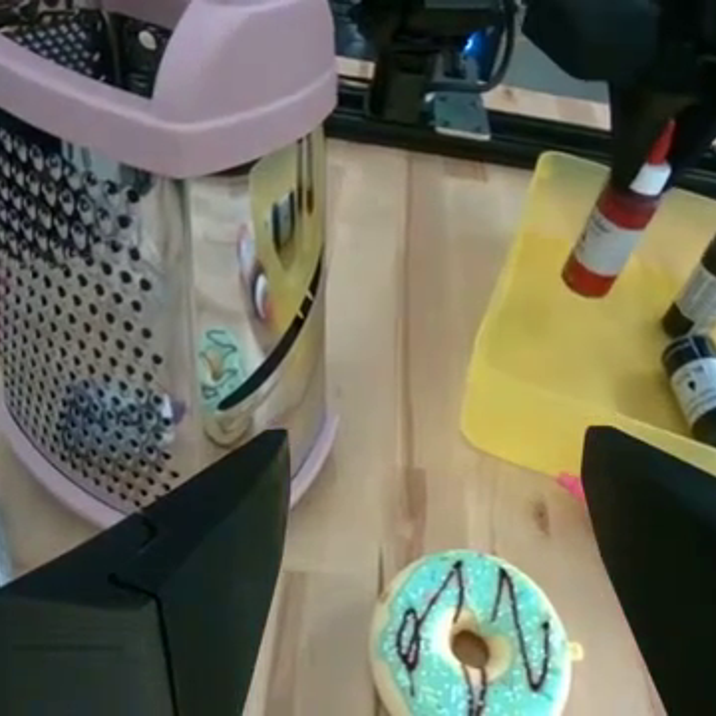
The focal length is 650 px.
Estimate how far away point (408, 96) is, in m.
0.570
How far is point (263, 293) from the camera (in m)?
0.217
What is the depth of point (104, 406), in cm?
23.3
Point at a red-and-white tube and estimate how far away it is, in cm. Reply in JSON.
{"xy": [625, 207], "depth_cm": 37.9}
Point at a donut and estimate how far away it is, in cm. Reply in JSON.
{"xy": [462, 599], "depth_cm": 26.9}
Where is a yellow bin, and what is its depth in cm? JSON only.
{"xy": [563, 366], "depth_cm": 42.1}
